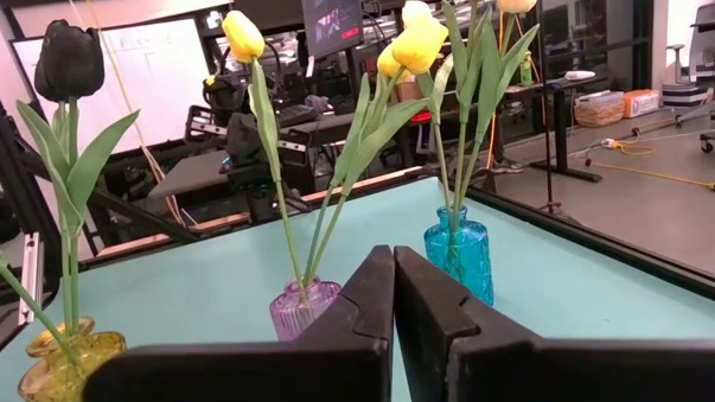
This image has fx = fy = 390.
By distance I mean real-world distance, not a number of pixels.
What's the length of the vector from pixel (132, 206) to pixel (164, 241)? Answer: 91 millimetres.
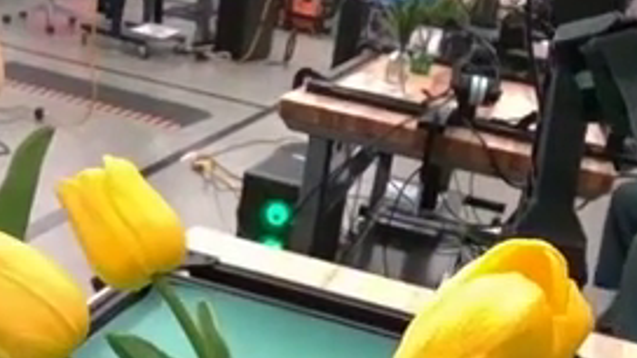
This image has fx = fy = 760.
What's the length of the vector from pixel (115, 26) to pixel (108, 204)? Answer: 5895 millimetres.
